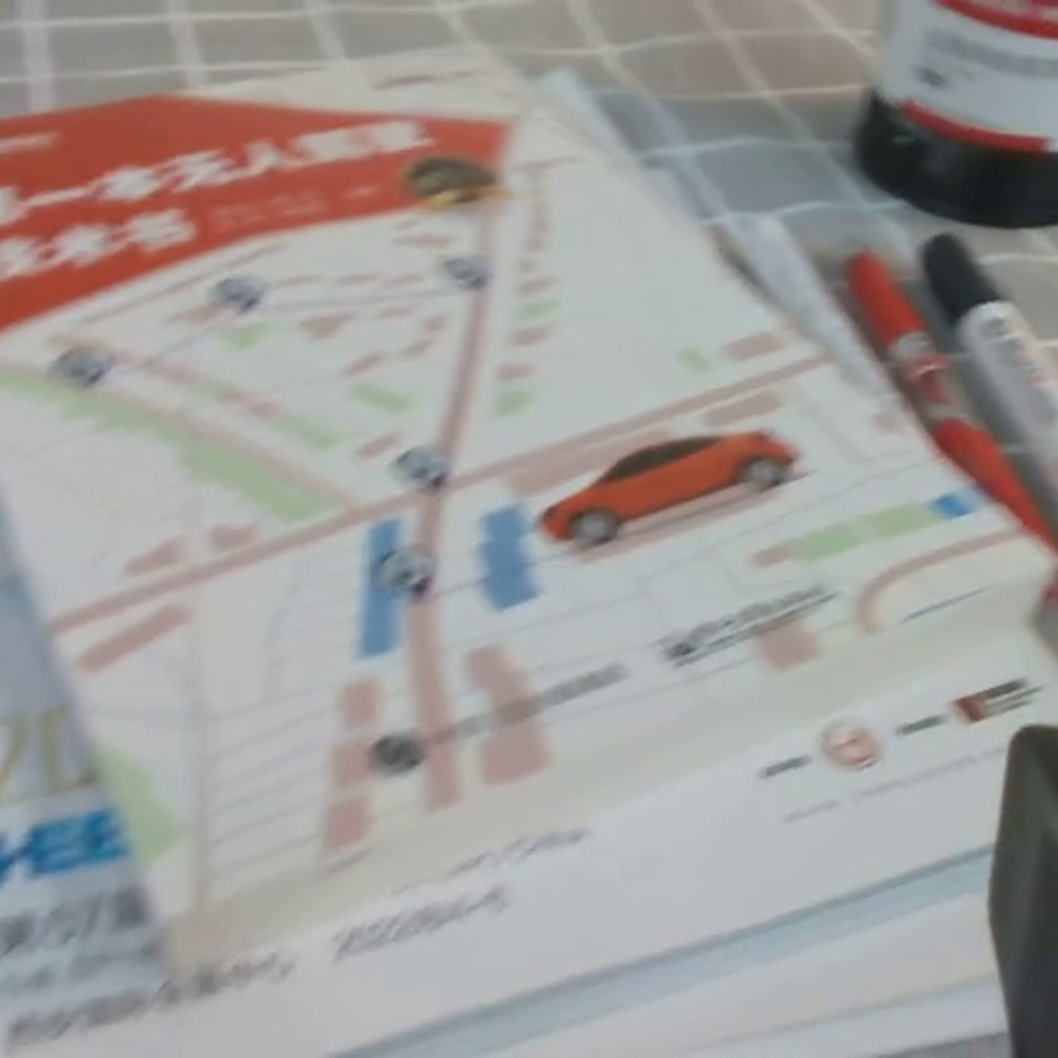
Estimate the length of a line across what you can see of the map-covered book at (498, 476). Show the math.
Physical span ≈ 19.0 cm
Opposite edges: (15, 554), (901, 412)
Span in pixels = sqrt((901 - 15)^2 + (554 - 412)^2) = 897 px
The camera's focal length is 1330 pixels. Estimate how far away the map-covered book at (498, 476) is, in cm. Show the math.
Distance = focal length * physical span / span in pixels = 1330 * 19.0 / 897 = 28.2 cm
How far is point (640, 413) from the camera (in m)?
0.30
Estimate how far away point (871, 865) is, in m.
0.24
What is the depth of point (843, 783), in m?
0.26
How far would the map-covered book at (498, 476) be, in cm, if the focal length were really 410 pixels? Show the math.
Distance = focal length * physical span / span in pixels = 410 * 19.0 / 897 = 8.7 cm
